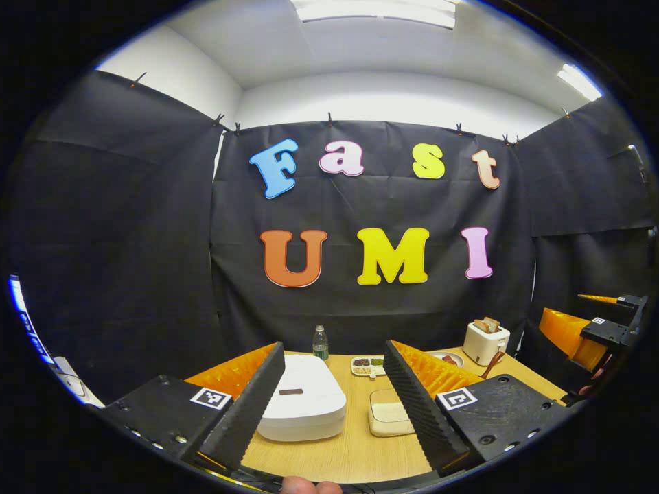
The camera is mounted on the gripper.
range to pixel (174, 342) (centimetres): 69
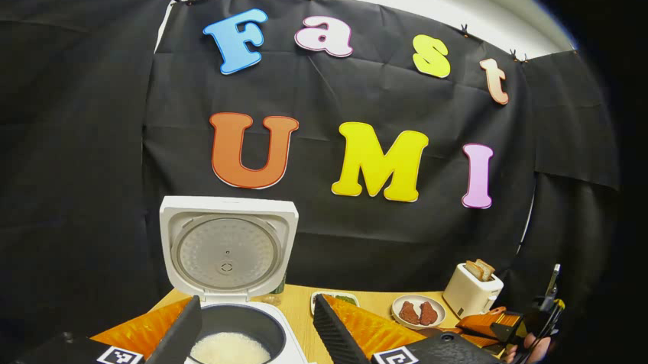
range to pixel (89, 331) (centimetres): 39
